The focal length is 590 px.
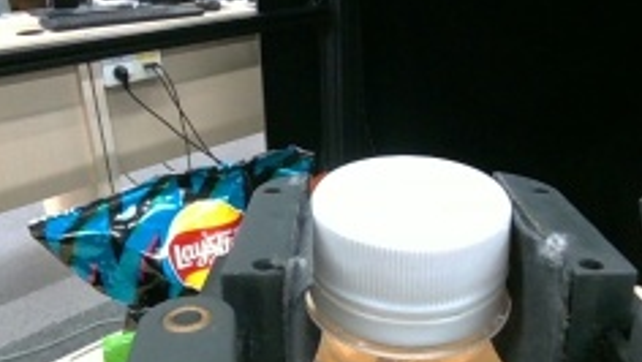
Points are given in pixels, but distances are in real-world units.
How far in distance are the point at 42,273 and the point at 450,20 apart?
144.1 cm

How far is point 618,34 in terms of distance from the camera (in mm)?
1090

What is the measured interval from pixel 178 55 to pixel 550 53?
40.00 inches

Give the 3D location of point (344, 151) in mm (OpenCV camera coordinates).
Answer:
(65, -80, 1586)

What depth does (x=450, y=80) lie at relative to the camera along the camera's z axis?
1372 mm

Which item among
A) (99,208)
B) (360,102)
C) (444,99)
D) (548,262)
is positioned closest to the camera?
(548,262)

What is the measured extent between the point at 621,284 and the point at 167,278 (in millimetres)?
305

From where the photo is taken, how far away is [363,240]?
7.6cm

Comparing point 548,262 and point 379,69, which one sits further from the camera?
point 379,69

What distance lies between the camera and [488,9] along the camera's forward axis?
4.112 feet

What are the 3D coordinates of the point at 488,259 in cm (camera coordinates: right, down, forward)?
(2.3, 1.1, 7.8)

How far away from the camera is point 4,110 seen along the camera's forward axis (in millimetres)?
1464

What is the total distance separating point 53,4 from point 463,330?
2044mm

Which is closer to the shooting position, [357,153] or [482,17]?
[482,17]

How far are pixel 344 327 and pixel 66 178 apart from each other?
1.688 m

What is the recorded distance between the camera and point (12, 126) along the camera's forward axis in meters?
1.487

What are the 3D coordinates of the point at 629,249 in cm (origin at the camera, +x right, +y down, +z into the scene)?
(64.7, 14.3, 119.9)

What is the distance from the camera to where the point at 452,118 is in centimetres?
139.8

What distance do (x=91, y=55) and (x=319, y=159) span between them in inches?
28.45

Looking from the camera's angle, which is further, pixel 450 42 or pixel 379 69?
pixel 379 69

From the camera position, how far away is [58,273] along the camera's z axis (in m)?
1.877

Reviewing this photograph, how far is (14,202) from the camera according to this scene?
154.3cm

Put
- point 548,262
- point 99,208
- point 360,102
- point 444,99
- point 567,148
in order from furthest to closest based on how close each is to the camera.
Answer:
point 360,102
point 444,99
point 567,148
point 99,208
point 548,262
